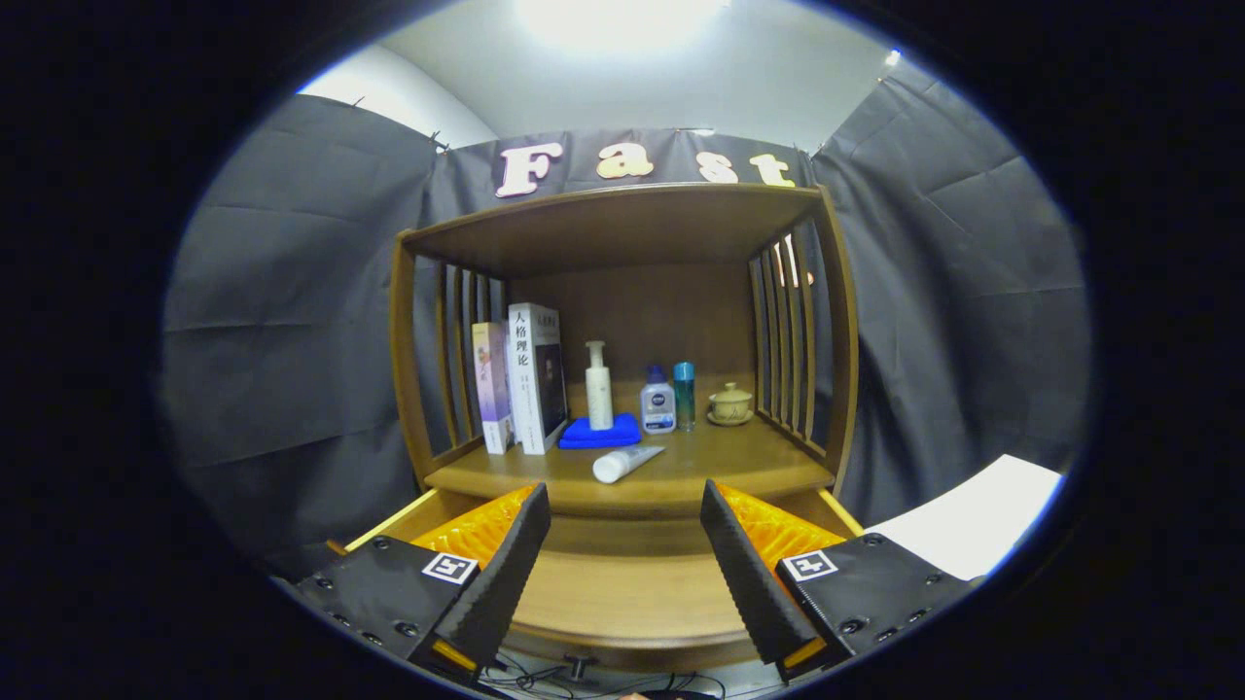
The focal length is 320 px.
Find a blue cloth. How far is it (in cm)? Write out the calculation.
Pixel: (581, 438)
Opposite edges: (562, 435), (638, 428)
Apparent size = √((638 − 562)² + (435 − 428)²) = 76 px
Actual size ≈ 11.6 cm
Distance from the camera = focal length × actual size ÷ apparent size = 320 × 11.6 ÷ 76 = 48.8 cm
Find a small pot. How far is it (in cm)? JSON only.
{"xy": [728, 402], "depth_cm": 50.1}
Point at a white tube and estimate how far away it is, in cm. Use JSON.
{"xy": [616, 465], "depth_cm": 34.5}
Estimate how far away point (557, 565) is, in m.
0.322
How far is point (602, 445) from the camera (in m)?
0.458
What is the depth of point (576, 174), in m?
1.316
